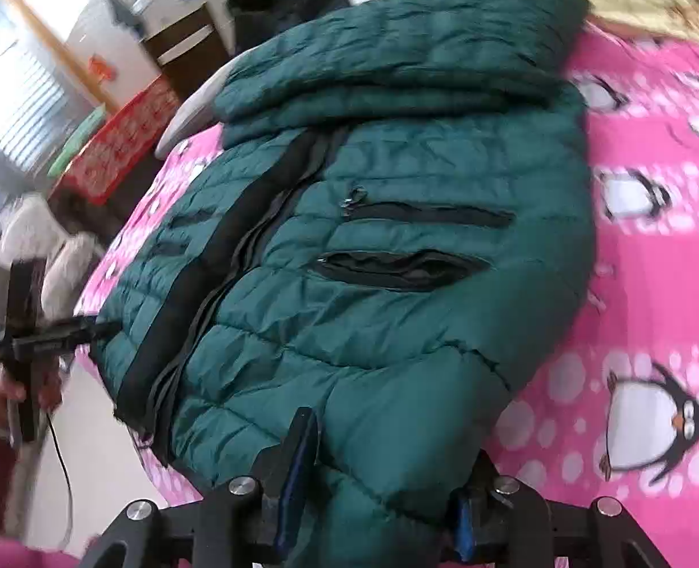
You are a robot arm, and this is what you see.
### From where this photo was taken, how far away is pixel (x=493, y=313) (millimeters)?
Estimated at 117 millimeters.

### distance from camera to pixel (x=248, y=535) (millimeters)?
About 61 millimeters.

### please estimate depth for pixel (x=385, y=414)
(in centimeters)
About 10.5 centimeters from the camera.

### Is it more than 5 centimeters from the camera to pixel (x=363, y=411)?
Yes

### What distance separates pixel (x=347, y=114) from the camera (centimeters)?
Looks like 30.7 centimeters.

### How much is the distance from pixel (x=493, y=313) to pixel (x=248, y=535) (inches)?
Looks like 4.1 inches.

